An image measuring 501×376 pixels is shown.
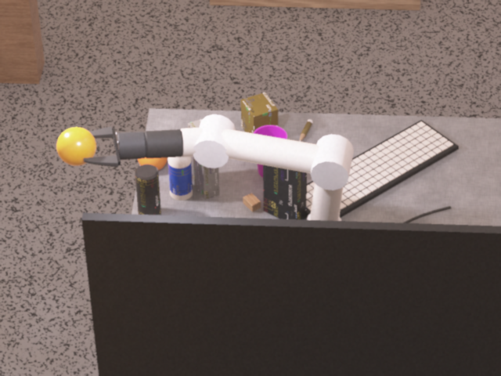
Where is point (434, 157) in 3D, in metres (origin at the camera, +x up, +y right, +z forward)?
(0.072, 0.438, 3.874)

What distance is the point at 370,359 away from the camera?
329.6cm

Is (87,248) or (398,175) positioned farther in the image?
(398,175)

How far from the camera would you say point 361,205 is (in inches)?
148.39

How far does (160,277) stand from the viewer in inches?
125.00

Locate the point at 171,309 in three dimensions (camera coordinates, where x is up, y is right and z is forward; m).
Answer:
(-0.241, -0.158, 3.233)

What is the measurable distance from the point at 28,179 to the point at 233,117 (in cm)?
123.4

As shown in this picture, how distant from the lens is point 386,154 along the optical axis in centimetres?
388.3

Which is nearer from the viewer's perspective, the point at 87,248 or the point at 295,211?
the point at 87,248

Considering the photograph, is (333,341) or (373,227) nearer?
(373,227)

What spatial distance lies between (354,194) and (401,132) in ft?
0.829

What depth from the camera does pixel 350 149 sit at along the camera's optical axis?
3366mm

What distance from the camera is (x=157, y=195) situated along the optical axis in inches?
145.69

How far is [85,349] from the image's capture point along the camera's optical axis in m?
4.523

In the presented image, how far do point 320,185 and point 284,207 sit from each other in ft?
1.182

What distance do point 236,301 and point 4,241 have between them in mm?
1789

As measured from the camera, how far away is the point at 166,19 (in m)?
5.675
